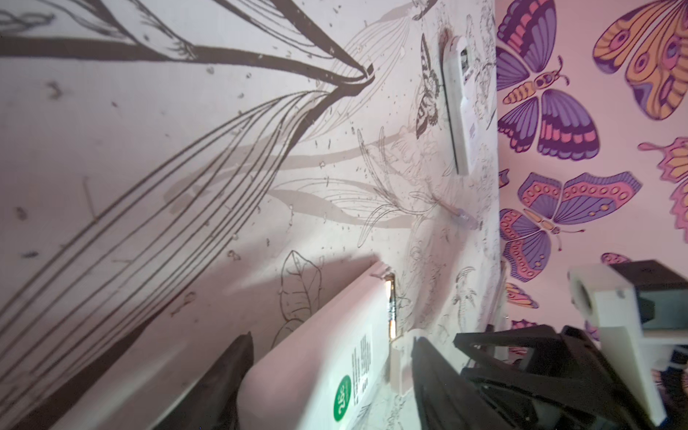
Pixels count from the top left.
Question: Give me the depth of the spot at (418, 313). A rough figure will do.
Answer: 25 cm.

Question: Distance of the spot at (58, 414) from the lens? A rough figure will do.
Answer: 6 cm.

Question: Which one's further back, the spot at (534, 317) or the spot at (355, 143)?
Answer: The spot at (534, 317).

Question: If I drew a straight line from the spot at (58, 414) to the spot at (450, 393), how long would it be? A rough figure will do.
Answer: 11 cm.

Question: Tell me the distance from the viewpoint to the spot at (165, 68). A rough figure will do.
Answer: 8 cm.

